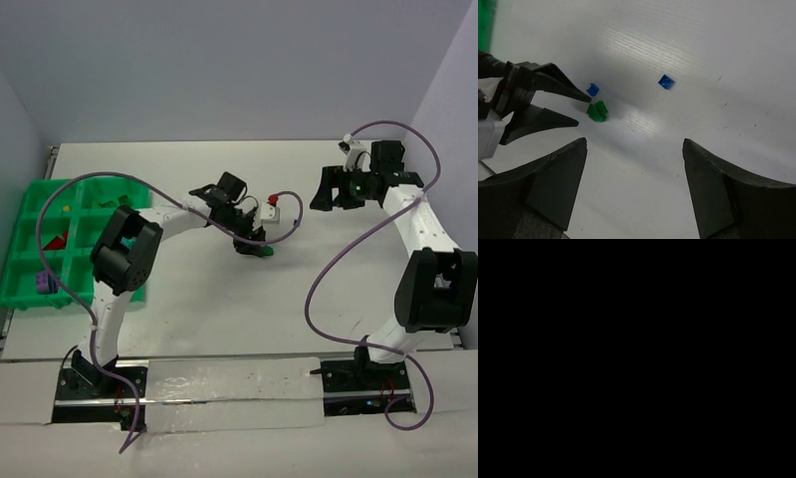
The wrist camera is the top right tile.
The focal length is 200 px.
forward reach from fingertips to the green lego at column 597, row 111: 13.9 cm
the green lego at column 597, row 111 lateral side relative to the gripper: left
